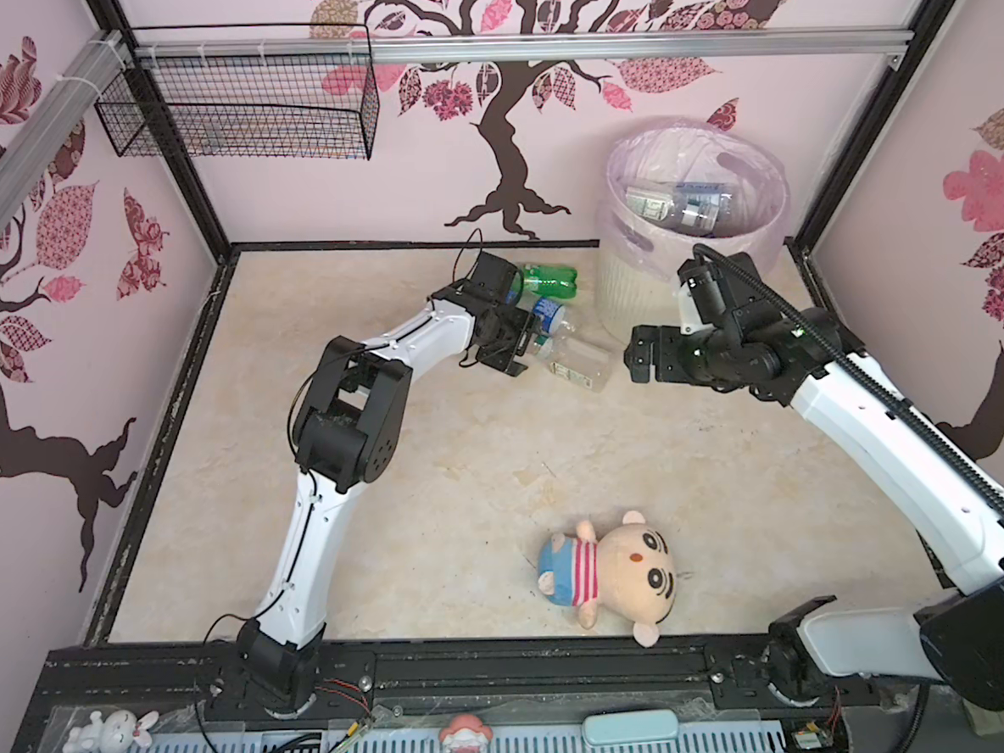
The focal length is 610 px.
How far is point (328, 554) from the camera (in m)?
0.65
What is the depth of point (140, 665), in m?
0.78
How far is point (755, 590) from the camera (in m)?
0.82
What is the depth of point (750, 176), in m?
0.97
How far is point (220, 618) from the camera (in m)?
0.73
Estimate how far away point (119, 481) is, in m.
0.93
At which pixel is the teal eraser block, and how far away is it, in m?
(658, 722), 0.693 m
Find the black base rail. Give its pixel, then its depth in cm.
(496, 710), 73.6 cm
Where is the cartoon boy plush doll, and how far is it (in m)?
(627, 573), 0.763 m
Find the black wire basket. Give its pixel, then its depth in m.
(230, 86), 0.951 m
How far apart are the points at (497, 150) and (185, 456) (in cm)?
73.2
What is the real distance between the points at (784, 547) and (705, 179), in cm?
58.1
